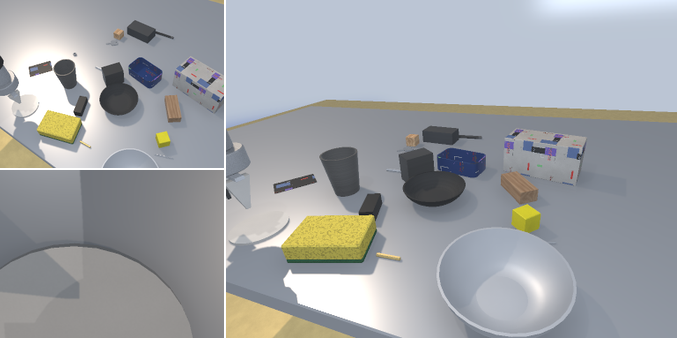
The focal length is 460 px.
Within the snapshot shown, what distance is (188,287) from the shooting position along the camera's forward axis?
0.17m

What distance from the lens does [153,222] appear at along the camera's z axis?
164mm

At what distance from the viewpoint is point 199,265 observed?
0.553 ft

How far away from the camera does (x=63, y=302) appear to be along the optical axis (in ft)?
0.55

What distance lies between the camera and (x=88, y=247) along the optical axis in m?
0.16

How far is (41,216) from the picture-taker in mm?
162

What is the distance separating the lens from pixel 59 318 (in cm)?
16.9

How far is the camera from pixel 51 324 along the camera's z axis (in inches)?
6.69

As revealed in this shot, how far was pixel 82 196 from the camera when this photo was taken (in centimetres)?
16.0
